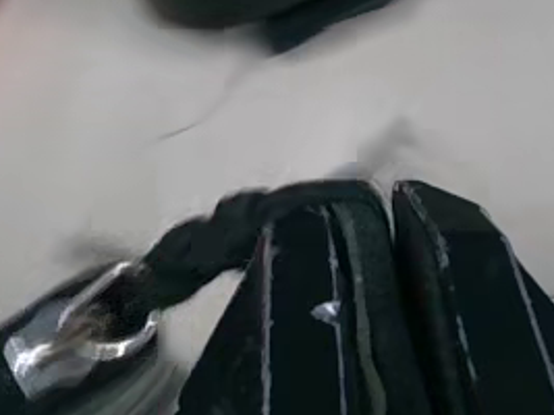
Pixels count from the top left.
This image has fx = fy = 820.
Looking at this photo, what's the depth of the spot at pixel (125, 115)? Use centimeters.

About 31 centimeters.

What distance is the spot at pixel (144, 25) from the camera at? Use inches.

About 13 inches.

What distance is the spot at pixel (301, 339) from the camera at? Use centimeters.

About 7 centimeters.

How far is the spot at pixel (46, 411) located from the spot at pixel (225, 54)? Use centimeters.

About 22 centimeters.

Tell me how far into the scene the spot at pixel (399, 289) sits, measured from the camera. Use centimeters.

About 8 centimeters.

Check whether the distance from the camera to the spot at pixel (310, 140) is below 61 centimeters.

Yes.

